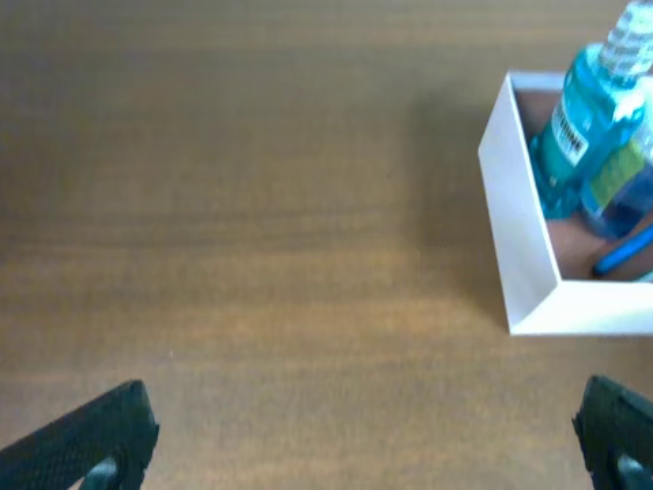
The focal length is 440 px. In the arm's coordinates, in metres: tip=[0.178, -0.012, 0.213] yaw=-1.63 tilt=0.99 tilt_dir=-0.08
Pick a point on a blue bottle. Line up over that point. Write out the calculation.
Blue bottle: pixel (596, 117)
Spot straight below the gripper: (354, 473)
Error right in the picture ≈ 0.157 m
Error up in the picture ≈ 0.210 m
Picture right, in the arm's axes = (cos(yaw), sin(yaw)) = (cos(-1.63), sin(-1.63)) = (-0.059, -0.998)
Picture up, in the arm's axes = (-sin(yaw), cos(yaw)) = (0.998, -0.059)
Move = error right * picture right + error up * picture up = 0.157 * (-0.059, -0.998) + 0.210 * (0.998, -0.059) = (0.200, -0.169) m
New position = tip + move = (0.178, -0.012) + (0.200, -0.169) = (0.378, -0.181) m
Distance to move = sqrt(0.200^2 + (-0.169)^2) = 0.262 m
Lined up before the move (within 0.02 m)? 0.262 >= 0.02, so no
